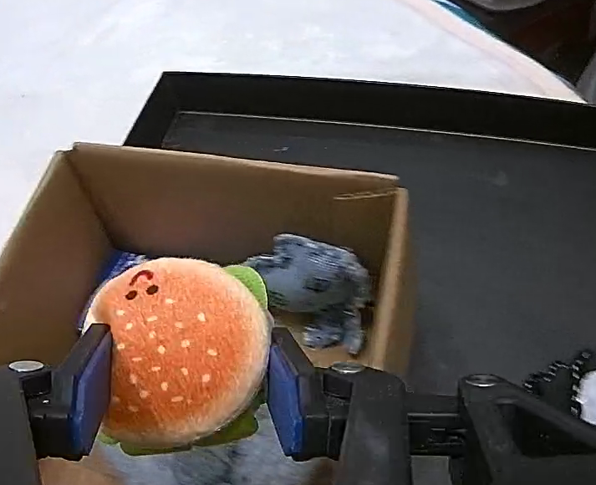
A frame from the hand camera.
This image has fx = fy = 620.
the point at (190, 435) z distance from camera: 12.1 cm
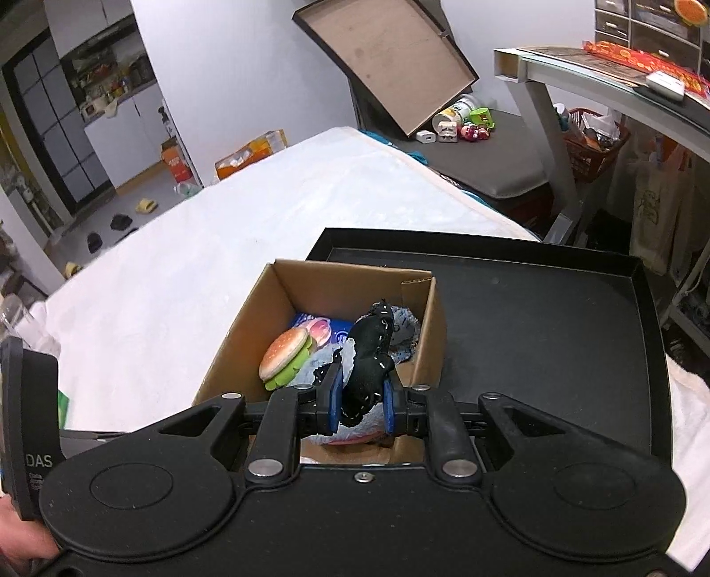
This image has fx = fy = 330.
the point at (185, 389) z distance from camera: 32.0 cm
